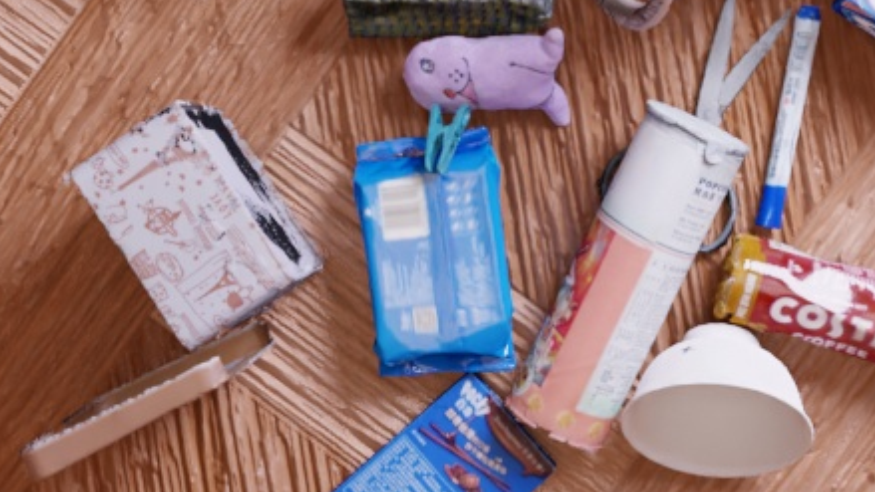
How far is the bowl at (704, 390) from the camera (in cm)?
114.9
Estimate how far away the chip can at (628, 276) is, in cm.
114.7
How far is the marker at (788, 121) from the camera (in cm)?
117.9
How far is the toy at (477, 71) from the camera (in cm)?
117.5
